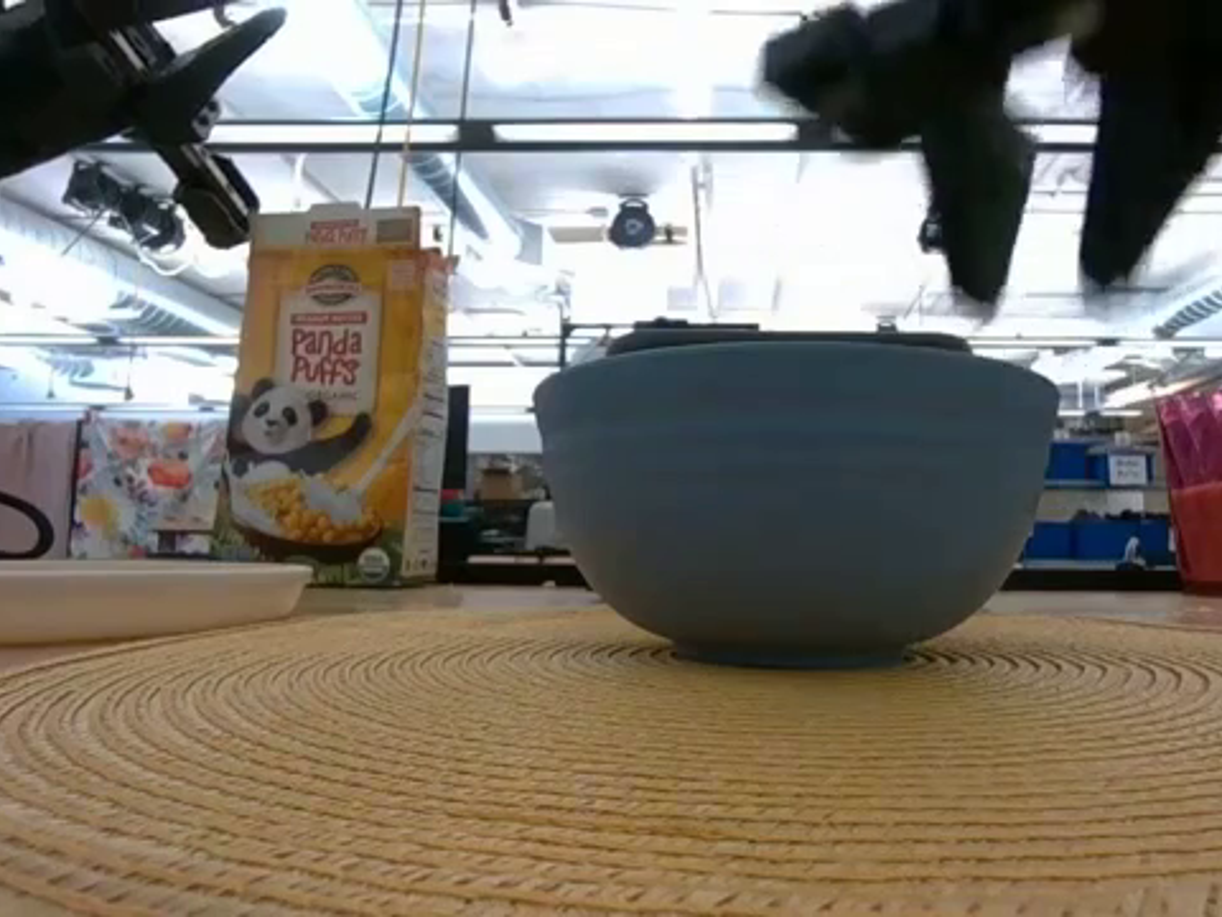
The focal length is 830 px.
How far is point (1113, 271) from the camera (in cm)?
18.6
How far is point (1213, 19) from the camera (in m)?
0.188
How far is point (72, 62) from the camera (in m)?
0.379
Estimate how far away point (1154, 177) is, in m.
0.183
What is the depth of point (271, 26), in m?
0.392
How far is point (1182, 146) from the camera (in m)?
0.185
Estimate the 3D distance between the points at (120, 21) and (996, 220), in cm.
38.3
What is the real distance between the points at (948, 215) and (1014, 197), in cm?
2.6
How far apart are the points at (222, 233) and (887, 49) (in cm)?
35.7
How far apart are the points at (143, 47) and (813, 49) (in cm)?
39.7
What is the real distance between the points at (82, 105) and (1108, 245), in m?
0.433
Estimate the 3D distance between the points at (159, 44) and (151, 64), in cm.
1.6
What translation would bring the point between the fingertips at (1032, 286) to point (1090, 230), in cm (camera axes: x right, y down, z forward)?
0.7, -0.9, -1.6
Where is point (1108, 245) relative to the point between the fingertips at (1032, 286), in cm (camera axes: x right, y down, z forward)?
1.0, -0.5, -1.9
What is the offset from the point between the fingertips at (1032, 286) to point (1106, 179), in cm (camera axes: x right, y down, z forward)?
0.9, -2.0, -1.8
